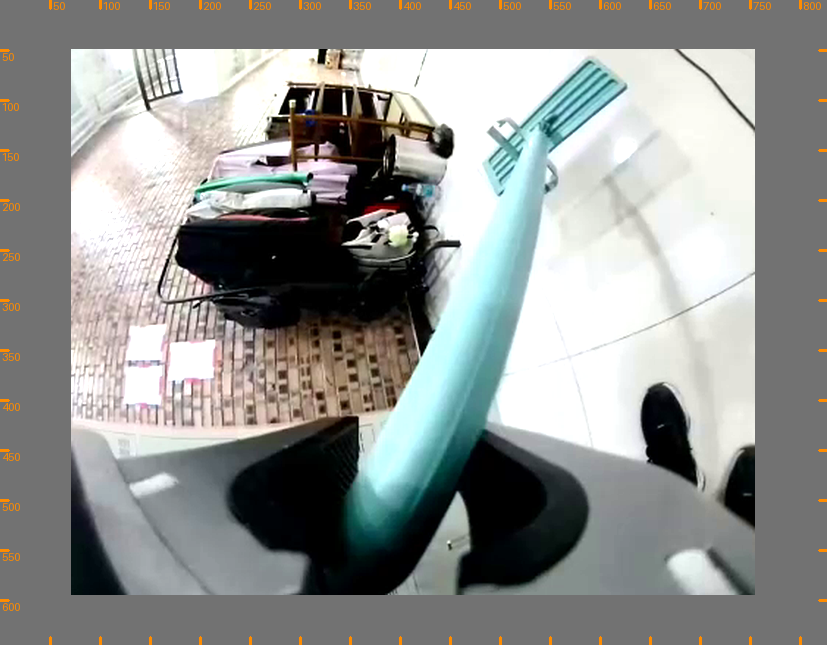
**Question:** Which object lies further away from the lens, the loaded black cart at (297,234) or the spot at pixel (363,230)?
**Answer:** Looks like the spot at pixel (363,230).

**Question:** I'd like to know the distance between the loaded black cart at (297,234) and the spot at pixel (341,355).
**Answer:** That's roughly 24.6in.

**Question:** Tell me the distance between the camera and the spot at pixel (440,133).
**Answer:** About 35.0in.

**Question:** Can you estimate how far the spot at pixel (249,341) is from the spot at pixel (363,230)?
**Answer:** About 32.3in.

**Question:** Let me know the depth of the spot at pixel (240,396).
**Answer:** Close to 34.6in.

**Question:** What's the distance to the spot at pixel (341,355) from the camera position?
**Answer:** The camera is 43.9in from the spot at pixel (341,355).

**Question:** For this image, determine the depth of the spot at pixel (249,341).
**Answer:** It's about 38.6in away.

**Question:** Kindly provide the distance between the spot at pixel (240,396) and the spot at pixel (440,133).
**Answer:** It's about 64.0in.

